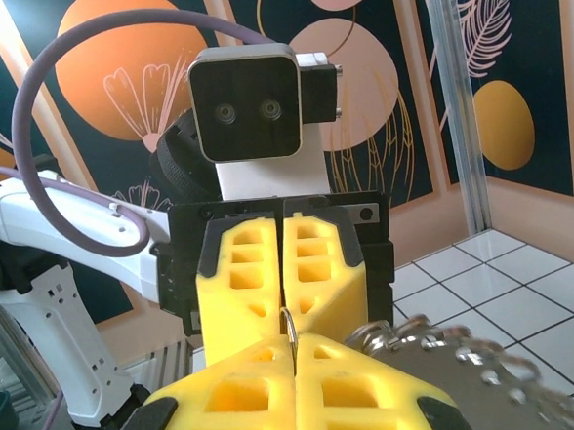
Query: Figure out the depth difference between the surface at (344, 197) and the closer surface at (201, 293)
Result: Roughly 6.5 cm.
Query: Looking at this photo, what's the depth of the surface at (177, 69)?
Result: Estimated at 69.6 cm.
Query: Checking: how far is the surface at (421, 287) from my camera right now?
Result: It's roughly 74.4 cm from the lens.
